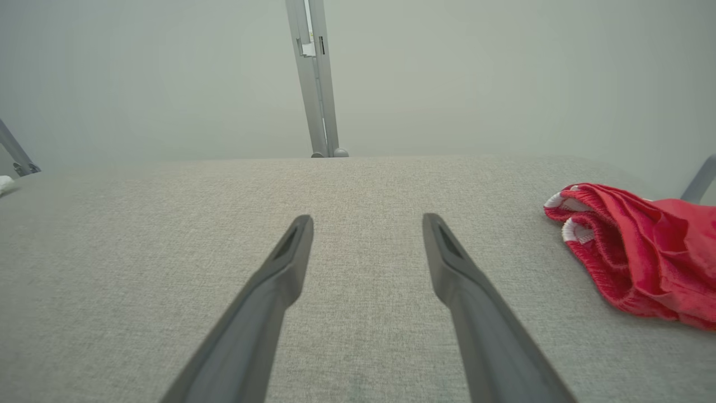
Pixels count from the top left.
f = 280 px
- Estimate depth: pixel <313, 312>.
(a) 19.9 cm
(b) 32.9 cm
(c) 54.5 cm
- a
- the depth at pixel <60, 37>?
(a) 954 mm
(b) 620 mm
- b
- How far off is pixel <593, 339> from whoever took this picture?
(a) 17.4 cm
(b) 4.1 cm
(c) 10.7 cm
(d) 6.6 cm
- a
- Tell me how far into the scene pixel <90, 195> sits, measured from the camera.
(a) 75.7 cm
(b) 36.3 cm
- b
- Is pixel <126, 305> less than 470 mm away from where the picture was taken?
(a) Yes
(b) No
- a
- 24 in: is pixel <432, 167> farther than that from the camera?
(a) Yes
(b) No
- b
